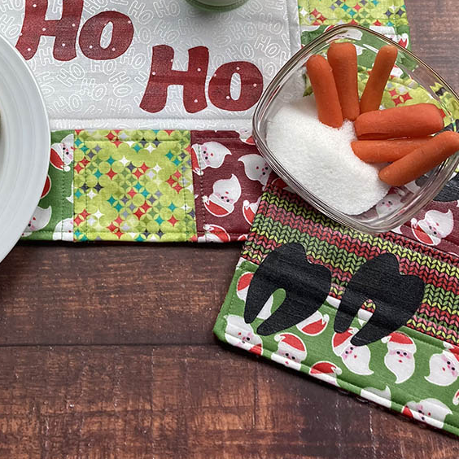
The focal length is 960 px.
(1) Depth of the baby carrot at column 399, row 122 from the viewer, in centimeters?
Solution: 58.4
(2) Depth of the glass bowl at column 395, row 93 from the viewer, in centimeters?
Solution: 61.8
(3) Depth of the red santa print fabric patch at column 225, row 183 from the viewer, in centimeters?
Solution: 61.3
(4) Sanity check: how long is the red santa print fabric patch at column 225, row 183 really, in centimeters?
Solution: 7.1
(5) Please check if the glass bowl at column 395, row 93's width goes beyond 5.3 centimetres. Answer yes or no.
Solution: yes
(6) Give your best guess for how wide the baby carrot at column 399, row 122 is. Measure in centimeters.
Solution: 1.9
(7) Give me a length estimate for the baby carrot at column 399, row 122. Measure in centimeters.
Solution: 5.4
